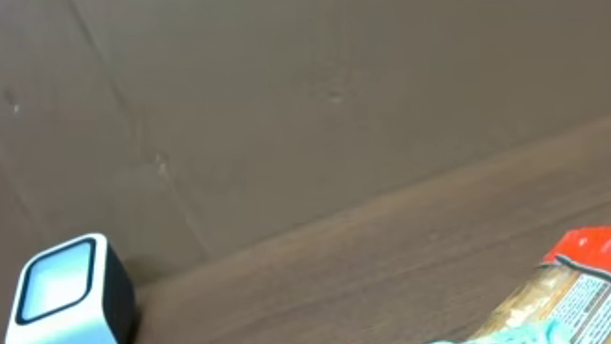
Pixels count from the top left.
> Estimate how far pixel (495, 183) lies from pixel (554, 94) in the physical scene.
12.5cm
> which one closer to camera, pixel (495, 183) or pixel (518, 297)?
pixel (518, 297)
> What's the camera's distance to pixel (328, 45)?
58.9cm
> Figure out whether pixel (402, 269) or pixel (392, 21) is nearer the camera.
pixel (402, 269)
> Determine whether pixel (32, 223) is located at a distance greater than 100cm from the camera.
no
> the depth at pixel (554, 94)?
60.4cm
